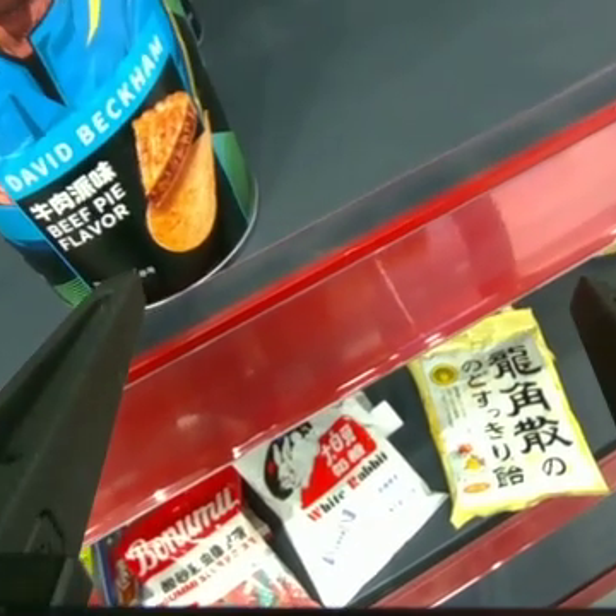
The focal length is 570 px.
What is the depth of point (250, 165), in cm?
17.3
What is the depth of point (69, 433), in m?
0.09
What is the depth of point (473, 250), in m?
0.16
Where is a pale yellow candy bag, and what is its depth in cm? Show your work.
Position in the image: (519, 461)
Endpoints: (432, 435), (565, 398)
Size in the image = √((565 − 432)² + (435 − 398)²) = 138 px
Actual size ≈ 12.6 cm
Depth = focal length × actual size ÷ size in the image = 570 × 12.6 ÷ 138 = 52.0 cm
